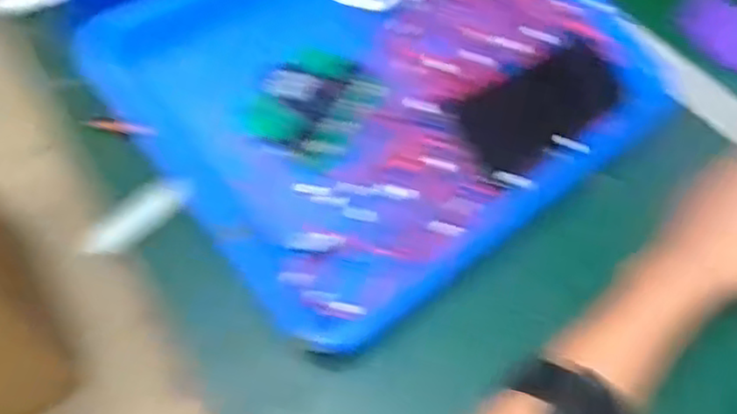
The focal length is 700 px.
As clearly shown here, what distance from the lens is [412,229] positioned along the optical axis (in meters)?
0.448

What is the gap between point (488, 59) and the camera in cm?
49.6

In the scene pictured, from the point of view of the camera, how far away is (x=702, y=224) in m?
0.384

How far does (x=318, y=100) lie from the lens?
1.540 ft

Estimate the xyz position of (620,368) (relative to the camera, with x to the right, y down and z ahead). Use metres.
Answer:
(0.129, 0.083, 0.343)

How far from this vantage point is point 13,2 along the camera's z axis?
618mm

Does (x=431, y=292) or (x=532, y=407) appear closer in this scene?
(x=532, y=407)

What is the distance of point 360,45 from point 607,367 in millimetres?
277

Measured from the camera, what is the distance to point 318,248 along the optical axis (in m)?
0.441

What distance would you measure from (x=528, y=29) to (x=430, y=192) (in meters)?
0.152

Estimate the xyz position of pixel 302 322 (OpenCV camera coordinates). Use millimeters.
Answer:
(-34, 65, 413)

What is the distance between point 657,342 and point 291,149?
0.254 meters

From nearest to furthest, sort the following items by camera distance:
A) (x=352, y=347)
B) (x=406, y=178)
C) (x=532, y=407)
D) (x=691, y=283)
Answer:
(x=532, y=407), (x=691, y=283), (x=352, y=347), (x=406, y=178)

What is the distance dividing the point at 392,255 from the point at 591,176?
0.482 ft

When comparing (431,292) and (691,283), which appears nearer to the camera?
(691,283)

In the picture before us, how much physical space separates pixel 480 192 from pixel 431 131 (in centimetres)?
5.2

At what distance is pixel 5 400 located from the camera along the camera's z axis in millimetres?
1171

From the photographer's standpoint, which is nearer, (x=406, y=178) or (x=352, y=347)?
(x=352, y=347)

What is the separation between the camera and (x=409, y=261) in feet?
1.440

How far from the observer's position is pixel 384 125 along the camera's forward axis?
0.466m

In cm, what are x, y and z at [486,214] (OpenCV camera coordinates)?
(7.8, 0.5, 44.8)

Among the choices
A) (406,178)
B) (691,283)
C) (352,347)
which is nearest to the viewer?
(691,283)

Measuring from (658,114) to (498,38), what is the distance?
130 millimetres
